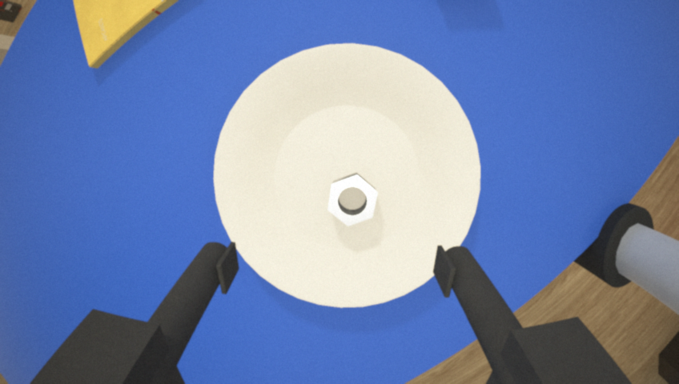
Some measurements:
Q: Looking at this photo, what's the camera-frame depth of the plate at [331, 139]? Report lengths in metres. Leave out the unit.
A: 0.228
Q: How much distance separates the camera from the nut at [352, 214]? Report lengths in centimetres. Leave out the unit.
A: 22.5
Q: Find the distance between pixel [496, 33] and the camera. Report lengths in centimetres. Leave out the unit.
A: 21.1
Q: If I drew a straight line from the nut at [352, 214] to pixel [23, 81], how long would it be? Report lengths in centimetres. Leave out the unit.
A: 42.6
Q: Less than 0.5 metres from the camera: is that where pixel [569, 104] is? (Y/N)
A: Y.
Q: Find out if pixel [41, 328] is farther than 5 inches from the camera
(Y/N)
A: Y.
